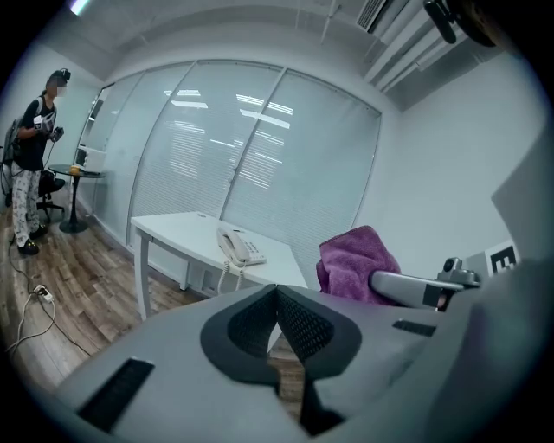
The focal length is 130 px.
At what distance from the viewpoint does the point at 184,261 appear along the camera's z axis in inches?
39.93

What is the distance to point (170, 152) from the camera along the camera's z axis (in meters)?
0.932

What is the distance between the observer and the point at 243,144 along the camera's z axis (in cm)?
94.8

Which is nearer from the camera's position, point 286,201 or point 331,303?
point 331,303

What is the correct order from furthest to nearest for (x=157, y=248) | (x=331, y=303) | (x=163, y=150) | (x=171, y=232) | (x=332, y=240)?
(x=157, y=248), (x=163, y=150), (x=171, y=232), (x=332, y=240), (x=331, y=303)

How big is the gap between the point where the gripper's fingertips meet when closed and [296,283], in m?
0.417

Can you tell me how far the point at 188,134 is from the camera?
922 mm

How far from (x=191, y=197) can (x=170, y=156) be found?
1.551ft

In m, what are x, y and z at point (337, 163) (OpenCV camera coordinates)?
(0.504, -0.469, 0.994)

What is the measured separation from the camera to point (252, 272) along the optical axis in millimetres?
444

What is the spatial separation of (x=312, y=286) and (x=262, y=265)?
0.811 metres

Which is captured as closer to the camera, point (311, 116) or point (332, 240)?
point (332, 240)

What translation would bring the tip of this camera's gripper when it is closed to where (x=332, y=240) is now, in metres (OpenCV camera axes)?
(0.068, -0.024, 0.060)

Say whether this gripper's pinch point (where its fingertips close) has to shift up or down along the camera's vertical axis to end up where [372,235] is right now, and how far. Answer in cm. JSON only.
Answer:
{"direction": "up", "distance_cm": 3.2}

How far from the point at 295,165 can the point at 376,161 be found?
0.770 meters

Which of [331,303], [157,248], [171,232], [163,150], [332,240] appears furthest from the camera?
[157,248]

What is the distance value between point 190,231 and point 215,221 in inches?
14.47

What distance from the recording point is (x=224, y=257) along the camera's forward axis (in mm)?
468

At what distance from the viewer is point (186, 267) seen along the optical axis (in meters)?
1.010

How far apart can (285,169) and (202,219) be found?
28.47 inches

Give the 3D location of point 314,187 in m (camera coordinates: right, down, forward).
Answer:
(0.302, -0.261, 1.012)

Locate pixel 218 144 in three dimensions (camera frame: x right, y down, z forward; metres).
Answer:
(-0.483, -0.621, 0.946)

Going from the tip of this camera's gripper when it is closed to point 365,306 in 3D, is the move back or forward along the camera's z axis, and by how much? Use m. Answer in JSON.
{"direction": "back", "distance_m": 0.049}

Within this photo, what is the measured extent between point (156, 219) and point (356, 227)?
137.7 cm

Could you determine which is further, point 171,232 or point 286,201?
point 286,201

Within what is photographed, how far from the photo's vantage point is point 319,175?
1.003 m

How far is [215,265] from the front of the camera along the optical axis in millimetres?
420
